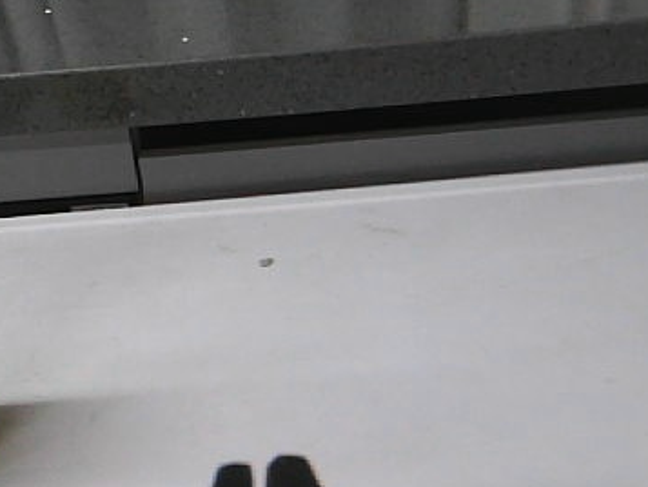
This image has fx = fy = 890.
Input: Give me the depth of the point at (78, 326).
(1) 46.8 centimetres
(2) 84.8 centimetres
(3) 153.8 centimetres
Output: (1) 46.8 centimetres
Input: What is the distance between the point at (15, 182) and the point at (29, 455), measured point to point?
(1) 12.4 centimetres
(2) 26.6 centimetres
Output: (2) 26.6 centimetres
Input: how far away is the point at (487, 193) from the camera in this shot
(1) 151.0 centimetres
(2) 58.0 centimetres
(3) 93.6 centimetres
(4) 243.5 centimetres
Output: (2) 58.0 centimetres
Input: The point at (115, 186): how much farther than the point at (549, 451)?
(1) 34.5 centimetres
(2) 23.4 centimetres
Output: (2) 23.4 centimetres
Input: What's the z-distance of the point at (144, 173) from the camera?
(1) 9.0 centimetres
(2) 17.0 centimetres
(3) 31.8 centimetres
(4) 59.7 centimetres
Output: (4) 59.7 centimetres
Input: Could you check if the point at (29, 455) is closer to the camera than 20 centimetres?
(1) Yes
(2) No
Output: (2) No
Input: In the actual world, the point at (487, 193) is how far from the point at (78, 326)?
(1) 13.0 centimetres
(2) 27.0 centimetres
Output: (2) 27.0 centimetres
